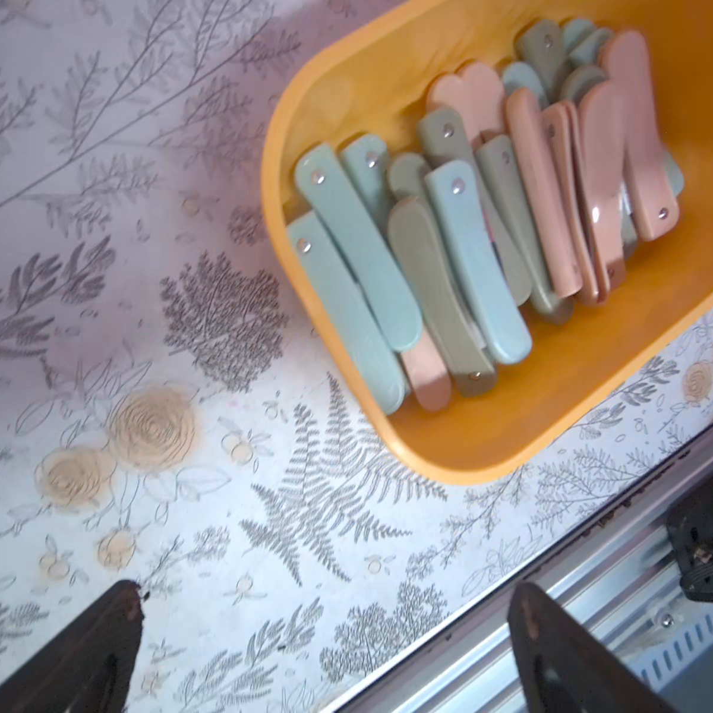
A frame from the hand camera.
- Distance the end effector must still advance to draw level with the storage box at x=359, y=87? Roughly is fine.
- About 132mm
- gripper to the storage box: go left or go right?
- Right
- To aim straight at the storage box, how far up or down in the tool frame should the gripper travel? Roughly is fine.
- Up 111mm
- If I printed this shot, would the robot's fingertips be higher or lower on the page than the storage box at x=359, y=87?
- Lower
